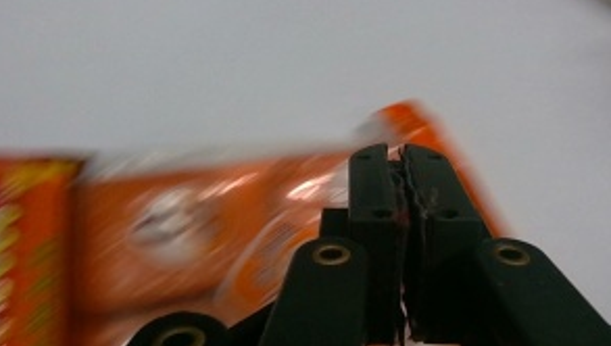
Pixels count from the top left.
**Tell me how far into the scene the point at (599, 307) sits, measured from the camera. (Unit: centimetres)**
The camera is 20.9 cm from the point at (599, 307).

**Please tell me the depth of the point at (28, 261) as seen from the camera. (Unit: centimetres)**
Approximately 18.4 cm.

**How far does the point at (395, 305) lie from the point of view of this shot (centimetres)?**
It's about 7.6 cm away.

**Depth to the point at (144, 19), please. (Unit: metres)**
Estimated at 0.325 m.

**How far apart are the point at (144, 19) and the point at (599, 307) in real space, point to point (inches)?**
They're about 13.0 in apart.

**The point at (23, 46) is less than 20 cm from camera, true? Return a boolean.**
False

